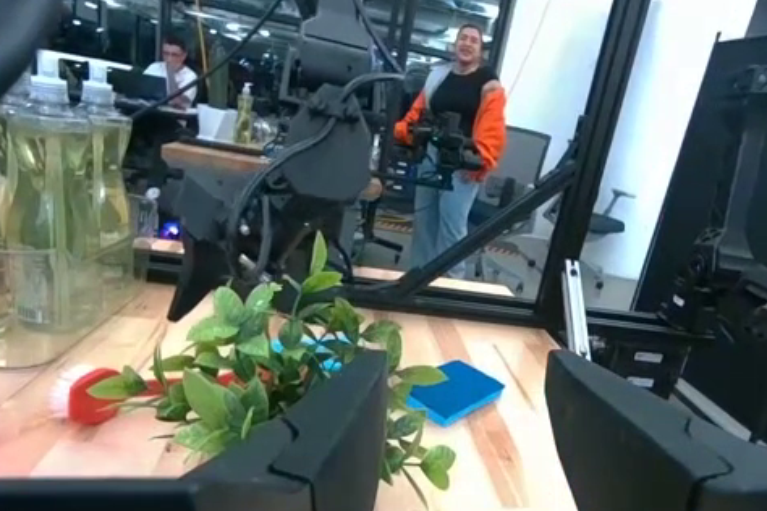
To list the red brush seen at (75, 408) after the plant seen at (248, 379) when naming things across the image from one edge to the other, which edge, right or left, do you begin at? right
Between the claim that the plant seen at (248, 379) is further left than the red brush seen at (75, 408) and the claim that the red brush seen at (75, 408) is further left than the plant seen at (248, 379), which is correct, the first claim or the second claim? the second claim
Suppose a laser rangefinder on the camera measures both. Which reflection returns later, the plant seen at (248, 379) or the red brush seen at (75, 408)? the red brush
